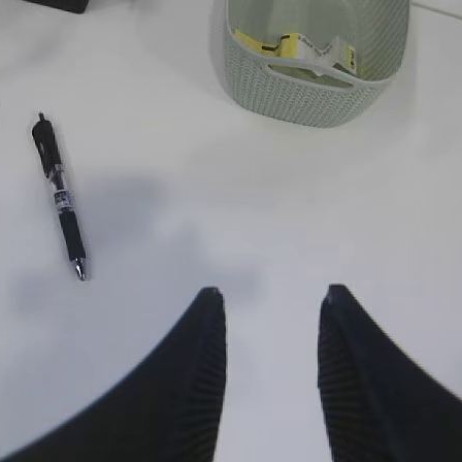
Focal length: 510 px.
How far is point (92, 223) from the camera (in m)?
0.39
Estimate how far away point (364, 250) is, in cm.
43.2
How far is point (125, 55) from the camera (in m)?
0.47
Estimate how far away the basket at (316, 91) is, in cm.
42.6
